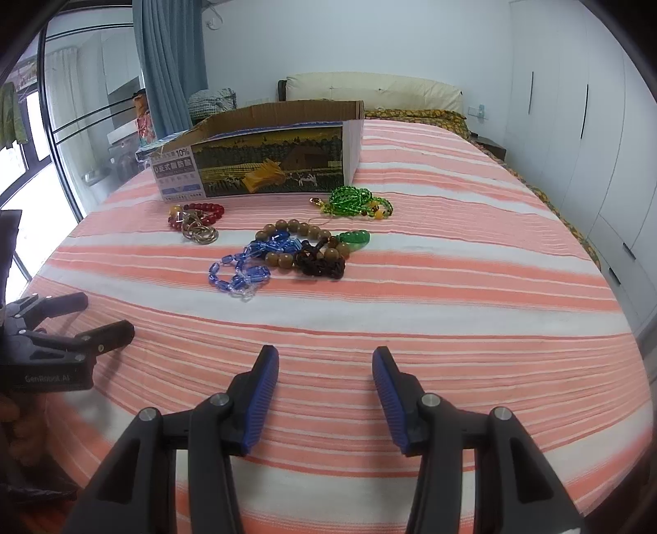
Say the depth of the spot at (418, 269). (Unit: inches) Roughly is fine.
7in
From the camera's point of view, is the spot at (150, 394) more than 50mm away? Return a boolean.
True
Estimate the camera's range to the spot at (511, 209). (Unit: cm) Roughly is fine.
25cm
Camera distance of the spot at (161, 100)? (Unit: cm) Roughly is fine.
115cm
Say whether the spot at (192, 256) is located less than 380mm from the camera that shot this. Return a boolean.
True
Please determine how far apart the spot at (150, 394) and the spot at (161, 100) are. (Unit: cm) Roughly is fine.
202cm
